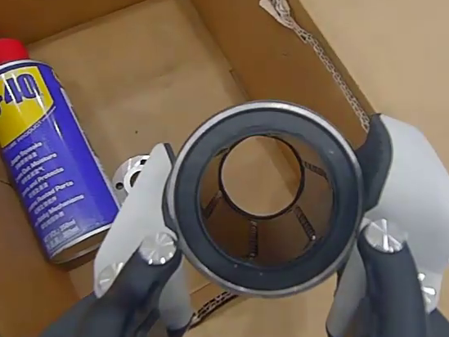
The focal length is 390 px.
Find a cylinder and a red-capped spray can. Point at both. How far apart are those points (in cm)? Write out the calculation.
Cylinder: at (267, 116), depth ≈ 10.2 cm
Red-capped spray can: at (46, 159), depth ≈ 29.1 cm
Difference in the image plane ≈ 15.8 cm
Depth difference = 29.1 - 10.2 = 18.9 cm
Distance = sqrt(difference in the image plane^2 + depth difference^2) = sqrt(15.8^2 + 18.9^2) = 24.6 cm
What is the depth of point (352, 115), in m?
0.24
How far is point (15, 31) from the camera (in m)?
0.36
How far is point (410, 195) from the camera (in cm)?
8.7
